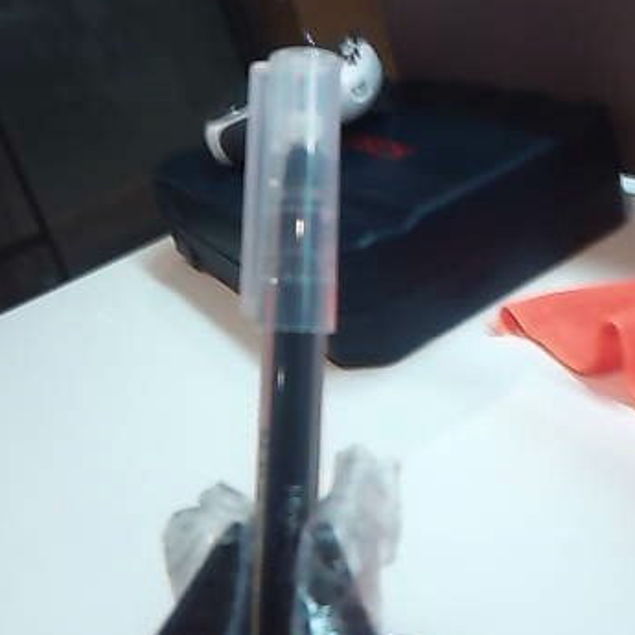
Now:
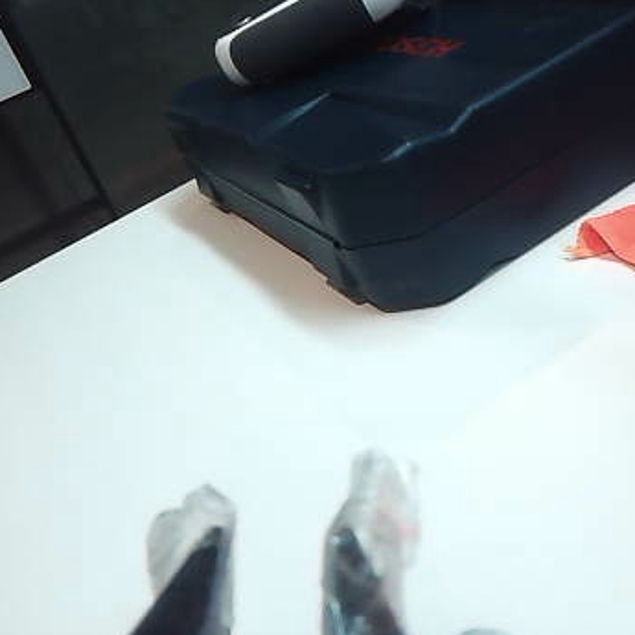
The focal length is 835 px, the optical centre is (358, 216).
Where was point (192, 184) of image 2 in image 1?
[168, 243]
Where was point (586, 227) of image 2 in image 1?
[505, 310]
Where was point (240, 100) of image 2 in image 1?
[225, 178]
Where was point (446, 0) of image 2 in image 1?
[401, 105]
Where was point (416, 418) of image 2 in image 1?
[367, 454]
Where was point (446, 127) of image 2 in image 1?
[401, 226]
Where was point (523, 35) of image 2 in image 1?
[464, 151]
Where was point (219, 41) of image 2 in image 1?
[209, 126]
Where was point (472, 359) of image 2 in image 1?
[411, 410]
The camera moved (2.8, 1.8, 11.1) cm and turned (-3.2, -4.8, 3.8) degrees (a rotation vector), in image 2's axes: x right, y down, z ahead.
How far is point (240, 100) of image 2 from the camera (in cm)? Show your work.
Same point in image 1: (225, 178)
Lens distortion: small
Corrected for the turn = (225, 178) rotated by (3.2, 4.8, -3.8) degrees = (292, 138)
Parallax in x = 292 - 240 = 52 px
Pixels from centre = 292 - 358 = -66 px
Depth = (focal length × move right - pixels from centre × move ahead) / parallax = (835 × 2.8 - (-66) × 11.1) / 52 = (2338 - (-732.6)) / 52 = 3070.6 / 52 = 59.0 cm
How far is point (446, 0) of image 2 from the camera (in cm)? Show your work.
Same point in image 1: (401, 105)
Lens distortion: small
Corrected for the turn = (401, 105) rotated by (3.2, 4.8, -3.8) degrees = (463, 51)
Parallax in y = 51 - 0 = 51 px
Pixels from centre = 51 - 216 = -165 px
Depth = (focal length × move down - pixels from centre × move ahead) / parallax = (835 × 1.8 - (-165) × 11.1) / 51 = (1503 - (-1831.5)) / 51 = 3334.5 / 51 = 65.4 cm
